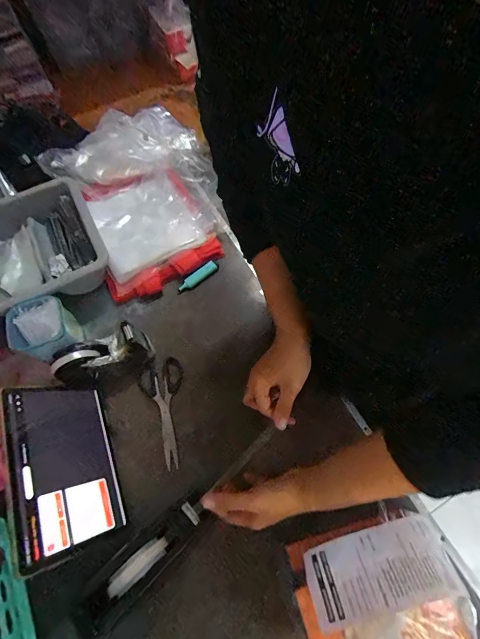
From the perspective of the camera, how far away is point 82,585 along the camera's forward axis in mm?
473

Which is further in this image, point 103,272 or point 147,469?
point 103,272

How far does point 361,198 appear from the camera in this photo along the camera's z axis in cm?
47.4

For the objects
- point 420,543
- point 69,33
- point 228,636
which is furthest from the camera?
point 69,33

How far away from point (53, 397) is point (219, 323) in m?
0.330

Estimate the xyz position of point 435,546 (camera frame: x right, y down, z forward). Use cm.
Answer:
(22.7, 26.4, 37.2)

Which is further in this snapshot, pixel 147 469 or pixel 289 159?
pixel 147 469

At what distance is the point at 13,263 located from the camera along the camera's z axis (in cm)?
70.4

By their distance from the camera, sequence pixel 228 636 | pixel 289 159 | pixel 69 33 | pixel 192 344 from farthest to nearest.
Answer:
pixel 69 33 > pixel 192 344 > pixel 228 636 > pixel 289 159

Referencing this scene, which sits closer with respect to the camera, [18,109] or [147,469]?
[147,469]

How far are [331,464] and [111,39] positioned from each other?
138.0cm

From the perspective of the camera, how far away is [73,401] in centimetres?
55.2

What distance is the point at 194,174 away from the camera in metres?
0.774

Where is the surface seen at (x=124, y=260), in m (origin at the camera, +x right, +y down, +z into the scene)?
(-0.245, -0.125, 0.695)

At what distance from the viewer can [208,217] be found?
0.744 m

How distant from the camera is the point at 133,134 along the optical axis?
81.7cm

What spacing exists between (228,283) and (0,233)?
21.41 inches

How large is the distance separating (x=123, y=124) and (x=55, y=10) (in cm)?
35.5

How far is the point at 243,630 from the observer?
1.569ft

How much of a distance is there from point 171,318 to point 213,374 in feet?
0.502

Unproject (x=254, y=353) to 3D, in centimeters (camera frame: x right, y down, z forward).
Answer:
(2.9, 7.0, 66.5)

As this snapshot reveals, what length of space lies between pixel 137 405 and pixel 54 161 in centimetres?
63.9

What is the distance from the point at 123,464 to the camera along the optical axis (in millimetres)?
558
